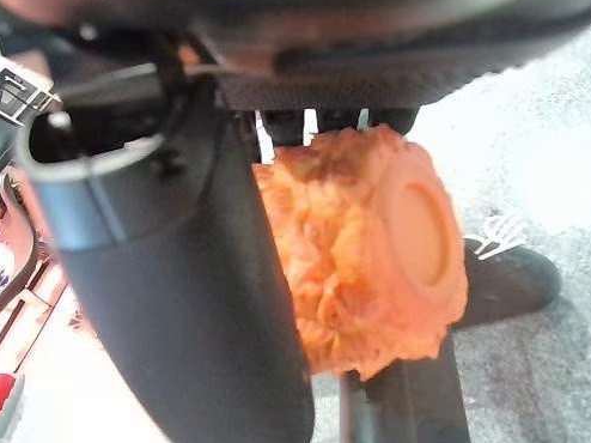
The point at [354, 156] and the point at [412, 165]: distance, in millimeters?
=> They're about 18 millimeters apart.
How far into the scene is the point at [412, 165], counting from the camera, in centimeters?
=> The camera is 10.1 centimeters from the point at [412, 165].
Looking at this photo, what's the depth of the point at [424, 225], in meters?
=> About 0.101 meters from the camera.
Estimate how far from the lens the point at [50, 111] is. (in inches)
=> It's about 1.7 inches away.
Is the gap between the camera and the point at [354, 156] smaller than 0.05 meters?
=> No
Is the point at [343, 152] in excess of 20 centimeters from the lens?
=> No
